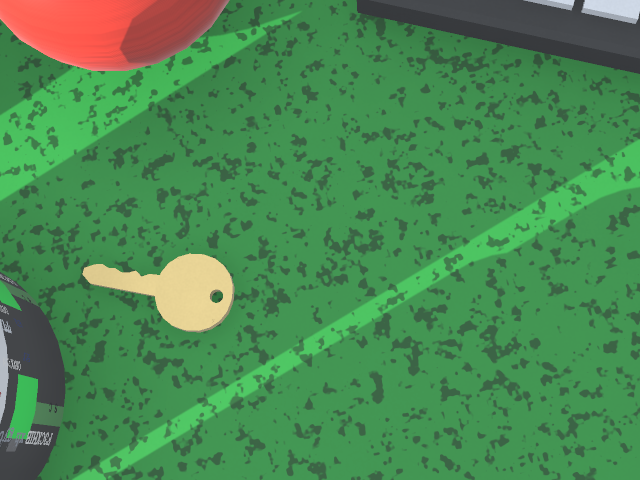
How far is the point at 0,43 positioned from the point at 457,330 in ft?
0.564

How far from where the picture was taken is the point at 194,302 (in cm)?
28.2

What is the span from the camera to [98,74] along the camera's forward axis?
0.998ft

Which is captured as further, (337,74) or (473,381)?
(337,74)

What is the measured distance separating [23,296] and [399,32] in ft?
0.457

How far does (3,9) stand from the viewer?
0.258 meters

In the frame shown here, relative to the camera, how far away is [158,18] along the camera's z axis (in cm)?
25.6

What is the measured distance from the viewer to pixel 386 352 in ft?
0.912

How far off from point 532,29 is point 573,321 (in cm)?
8.7

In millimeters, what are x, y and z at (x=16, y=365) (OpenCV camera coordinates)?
(-76, 31, 240)

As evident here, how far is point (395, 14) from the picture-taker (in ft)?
0.970

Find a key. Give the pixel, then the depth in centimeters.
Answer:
(177, 289), 28.3 centimeters

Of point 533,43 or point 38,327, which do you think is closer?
point 38,327

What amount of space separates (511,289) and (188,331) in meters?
0.096

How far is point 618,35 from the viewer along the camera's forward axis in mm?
281

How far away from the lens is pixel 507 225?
0.934 feet

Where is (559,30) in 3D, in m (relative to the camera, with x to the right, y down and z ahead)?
(0.071, -0.062, 0.283)
